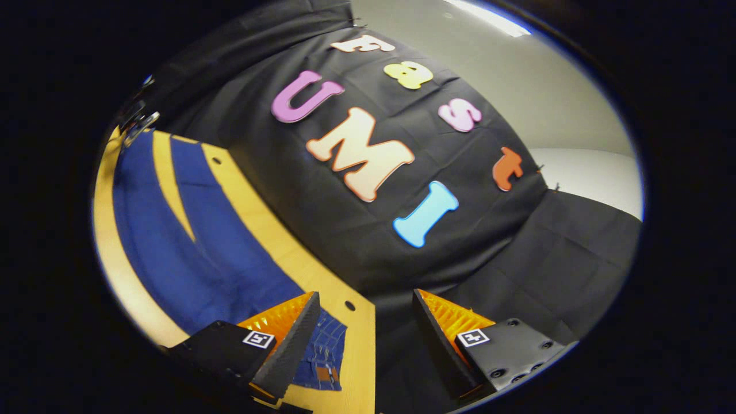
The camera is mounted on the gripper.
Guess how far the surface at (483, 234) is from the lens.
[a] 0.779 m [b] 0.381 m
[a] 0.779 m

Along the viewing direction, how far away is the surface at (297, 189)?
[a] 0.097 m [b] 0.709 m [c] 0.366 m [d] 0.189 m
[b] 0.709 m

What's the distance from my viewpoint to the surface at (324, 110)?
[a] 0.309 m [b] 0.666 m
[b] 0.666 m

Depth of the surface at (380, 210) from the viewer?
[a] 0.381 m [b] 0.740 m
[b] 0.740 m

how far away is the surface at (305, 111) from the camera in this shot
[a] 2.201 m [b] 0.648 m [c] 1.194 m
[b] 0.648 m

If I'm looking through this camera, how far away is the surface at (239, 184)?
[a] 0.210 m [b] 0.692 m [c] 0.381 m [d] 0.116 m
[b] 0.692 m

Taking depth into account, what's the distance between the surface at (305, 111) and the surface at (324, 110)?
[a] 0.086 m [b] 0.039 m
[a] 0.086 m

